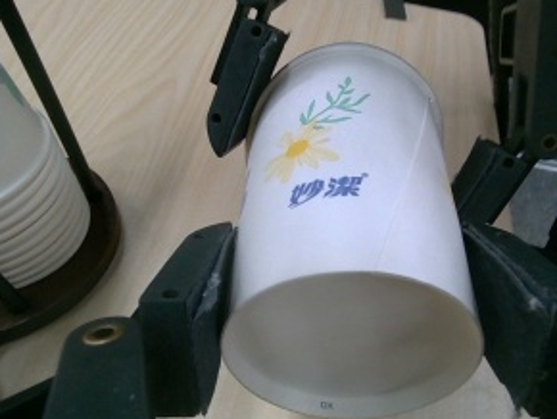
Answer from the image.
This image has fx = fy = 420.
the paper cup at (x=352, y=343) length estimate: 9.0 cm
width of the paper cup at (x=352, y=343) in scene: 4.5 cm
